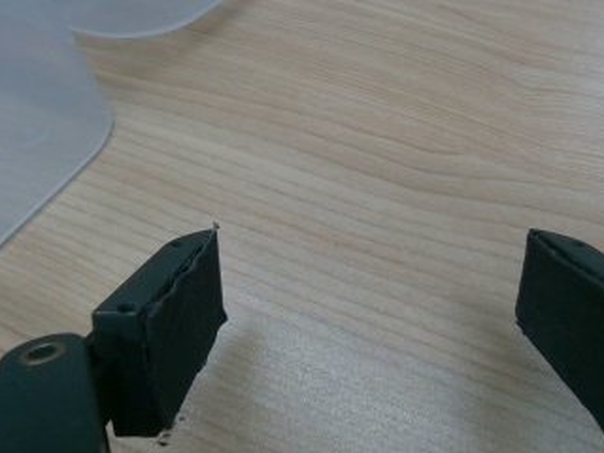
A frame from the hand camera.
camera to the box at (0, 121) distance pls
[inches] Roughly 5.3 inches.
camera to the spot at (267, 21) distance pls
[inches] Roughly 7.5 inches.
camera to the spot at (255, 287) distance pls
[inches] Roughly 4.5 inches.
